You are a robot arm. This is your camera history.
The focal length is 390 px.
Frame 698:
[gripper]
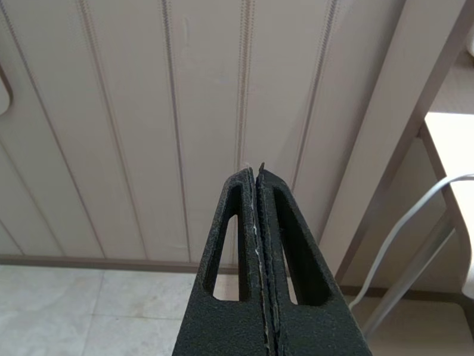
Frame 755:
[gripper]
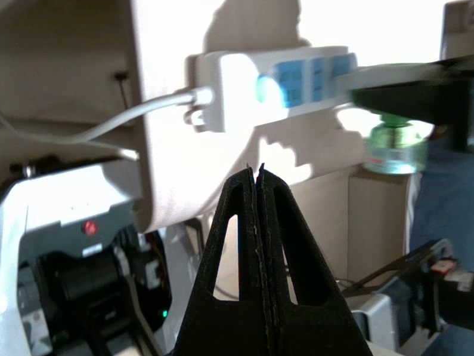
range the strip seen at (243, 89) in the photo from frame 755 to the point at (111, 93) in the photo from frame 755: 83 cm
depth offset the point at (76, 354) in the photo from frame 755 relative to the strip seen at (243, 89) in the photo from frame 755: 57 cm
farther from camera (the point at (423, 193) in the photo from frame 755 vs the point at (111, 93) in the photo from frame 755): the point at (423, 193) in the photo from frame 755
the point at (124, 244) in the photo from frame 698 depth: 113 cm
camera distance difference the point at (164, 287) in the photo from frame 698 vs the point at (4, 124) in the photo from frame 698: 34 cm
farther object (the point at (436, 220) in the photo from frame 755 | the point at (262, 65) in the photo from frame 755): the point at (436, 220) in the photo from frame 755
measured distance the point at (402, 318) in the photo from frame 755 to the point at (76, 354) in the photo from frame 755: 71 cm
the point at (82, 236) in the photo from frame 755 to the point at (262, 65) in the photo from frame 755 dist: 63 cm
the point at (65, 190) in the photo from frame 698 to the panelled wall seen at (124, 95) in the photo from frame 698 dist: 37 cm
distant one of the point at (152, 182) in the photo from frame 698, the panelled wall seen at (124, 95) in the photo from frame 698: the point at (152, 182) in the photo from frame 698
